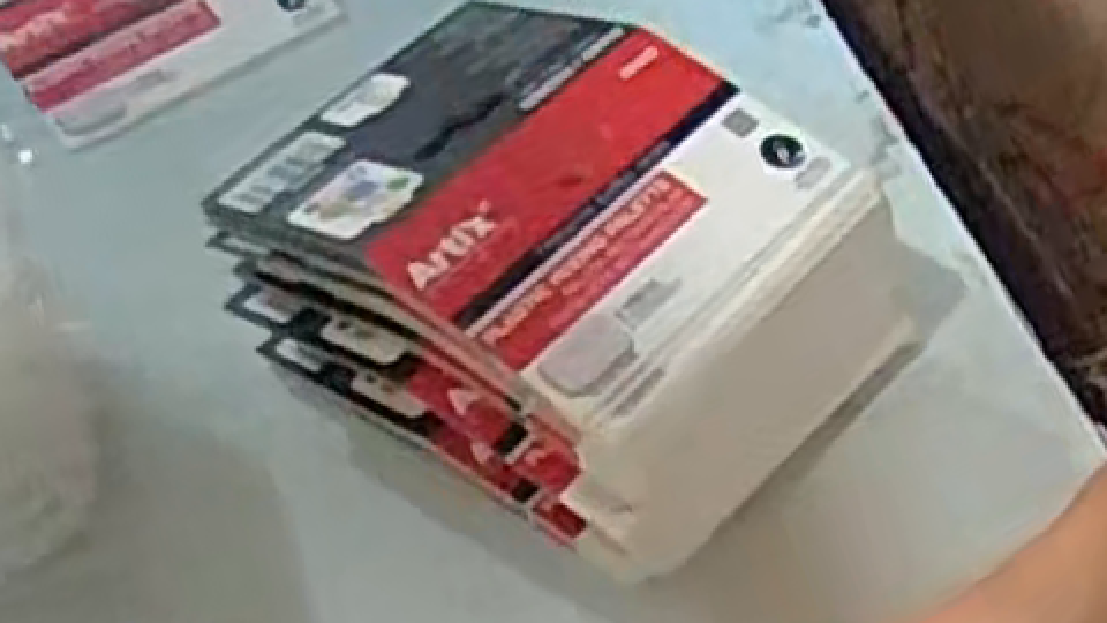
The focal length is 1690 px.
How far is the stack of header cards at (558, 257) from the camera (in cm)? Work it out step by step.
Opposite edges: (330, 100), (822, 431)
Physical size: about 14.8 cm
Size in pixels = sqrt((822 - 330)^2 + (431 - 100)^2) = 593 px
Depth = focal length * physical size / size in pixels = 1690 * 14.8 / 593 = 42.2 cm
